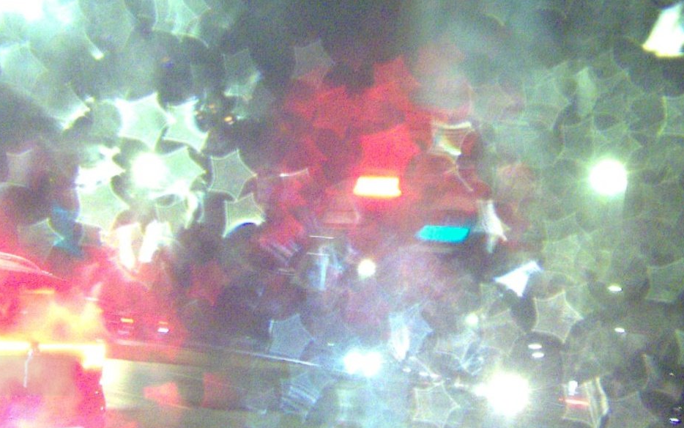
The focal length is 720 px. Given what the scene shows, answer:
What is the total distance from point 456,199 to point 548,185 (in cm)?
106

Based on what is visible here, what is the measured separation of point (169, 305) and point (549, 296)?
70654 mm

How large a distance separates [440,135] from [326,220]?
4.90 metres

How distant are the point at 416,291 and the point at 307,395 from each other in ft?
32.0

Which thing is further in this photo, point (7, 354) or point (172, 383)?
point (172, 383)

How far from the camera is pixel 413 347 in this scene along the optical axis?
21.5 feet

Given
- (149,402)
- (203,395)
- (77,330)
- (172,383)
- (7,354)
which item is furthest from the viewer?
(172,383)

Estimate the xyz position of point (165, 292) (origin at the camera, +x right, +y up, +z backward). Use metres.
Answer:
(-18.50, -7.96, -75.10)

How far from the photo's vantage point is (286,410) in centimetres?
1196

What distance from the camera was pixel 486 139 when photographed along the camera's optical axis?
723 centimetres

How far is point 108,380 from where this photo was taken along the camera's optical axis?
14.5 ft

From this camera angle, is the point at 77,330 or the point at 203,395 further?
the point at 203,395

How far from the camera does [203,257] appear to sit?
75.1m

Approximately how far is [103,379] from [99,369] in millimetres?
102

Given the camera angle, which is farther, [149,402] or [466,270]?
[149,402]

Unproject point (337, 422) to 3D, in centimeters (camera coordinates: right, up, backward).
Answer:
(-7, -321, -1131)

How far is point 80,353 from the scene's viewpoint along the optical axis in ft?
13.5

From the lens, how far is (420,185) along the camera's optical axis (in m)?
6.97

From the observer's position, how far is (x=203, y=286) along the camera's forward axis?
246 ft

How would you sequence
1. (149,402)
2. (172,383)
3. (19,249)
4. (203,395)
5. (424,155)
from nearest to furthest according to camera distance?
(19,249)
(424,155)
(149,402)
(203,395)
(172,383)

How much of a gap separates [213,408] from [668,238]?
90.3ft

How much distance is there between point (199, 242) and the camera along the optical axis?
75.2 m

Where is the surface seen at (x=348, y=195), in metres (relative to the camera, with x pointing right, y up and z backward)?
(0.09, 0.27, -11.41)
